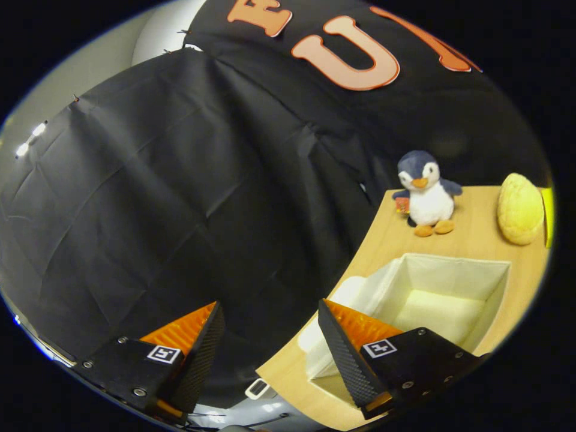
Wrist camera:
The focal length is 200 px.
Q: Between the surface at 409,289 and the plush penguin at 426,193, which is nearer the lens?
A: surface at 409,289
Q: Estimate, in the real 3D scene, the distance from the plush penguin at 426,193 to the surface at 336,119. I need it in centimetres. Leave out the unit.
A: 51
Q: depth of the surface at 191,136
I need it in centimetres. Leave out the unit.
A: 66
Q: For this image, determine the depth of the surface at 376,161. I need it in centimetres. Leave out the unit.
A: 80
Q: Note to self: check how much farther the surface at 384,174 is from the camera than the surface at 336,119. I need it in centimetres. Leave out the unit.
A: 12
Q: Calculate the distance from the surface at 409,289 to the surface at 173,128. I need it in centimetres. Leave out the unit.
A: 95
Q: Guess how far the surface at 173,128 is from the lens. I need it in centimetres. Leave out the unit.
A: 62
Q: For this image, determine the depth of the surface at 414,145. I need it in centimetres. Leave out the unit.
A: 56
